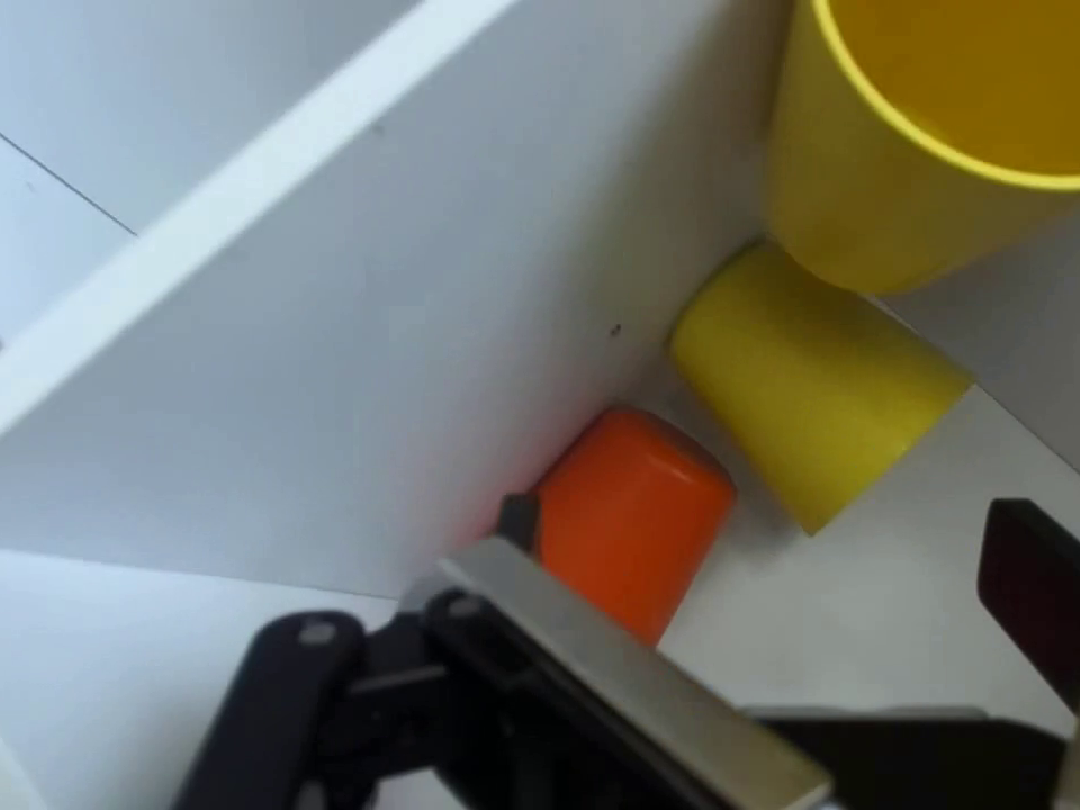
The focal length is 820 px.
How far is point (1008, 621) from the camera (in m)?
0.151
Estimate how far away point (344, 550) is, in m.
0.203
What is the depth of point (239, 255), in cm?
11.0
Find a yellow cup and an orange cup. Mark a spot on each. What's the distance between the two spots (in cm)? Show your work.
Yellow cup: at (972, 110), depth: about 20.9 cm
Orange cup: at (637, 491), depth: about 27.2 cm
Offset in the image plane: about 13.2 cm
Depth offset = 27.2 - 20.9 = 6.3 cm
Straight-line distance = sqrt(offset in the image plane^2 + depth offset^2) = sqrt(13.2^2 + 6.3^2) = 14.6 cm
